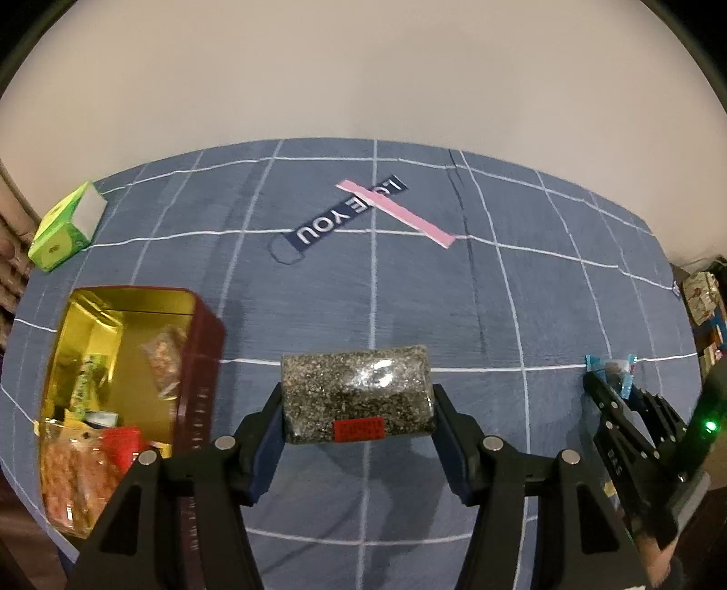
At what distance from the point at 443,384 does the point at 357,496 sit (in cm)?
10.0

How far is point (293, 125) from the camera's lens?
0.999 feet

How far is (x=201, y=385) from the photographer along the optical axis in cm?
16.1

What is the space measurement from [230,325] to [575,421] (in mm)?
304

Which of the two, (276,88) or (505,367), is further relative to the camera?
(276,88)

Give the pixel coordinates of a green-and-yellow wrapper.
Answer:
(86,386)

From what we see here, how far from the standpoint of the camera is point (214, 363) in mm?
183

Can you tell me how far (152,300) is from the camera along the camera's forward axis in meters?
0.180

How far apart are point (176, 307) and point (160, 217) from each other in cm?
16.0

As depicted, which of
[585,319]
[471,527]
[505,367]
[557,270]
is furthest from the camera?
[557,270]

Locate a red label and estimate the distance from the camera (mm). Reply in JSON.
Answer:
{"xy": [359, 430], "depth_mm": 96}

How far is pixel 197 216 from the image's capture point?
0.845 ft

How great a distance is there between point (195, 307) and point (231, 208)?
15.1 cm

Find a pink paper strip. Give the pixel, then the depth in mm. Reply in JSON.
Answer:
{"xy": [395, 213], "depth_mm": 259}

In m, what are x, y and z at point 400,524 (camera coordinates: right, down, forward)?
(0.029, 0.142, 0.148)

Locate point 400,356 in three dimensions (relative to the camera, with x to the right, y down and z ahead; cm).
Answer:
(1.6, 1.6, 10.5)

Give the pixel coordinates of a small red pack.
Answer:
(121,446)

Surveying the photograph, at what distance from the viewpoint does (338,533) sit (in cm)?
14.4

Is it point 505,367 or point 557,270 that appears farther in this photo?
point 557,270

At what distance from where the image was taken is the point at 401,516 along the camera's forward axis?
150mm

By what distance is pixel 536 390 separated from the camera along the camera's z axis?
0.189 m
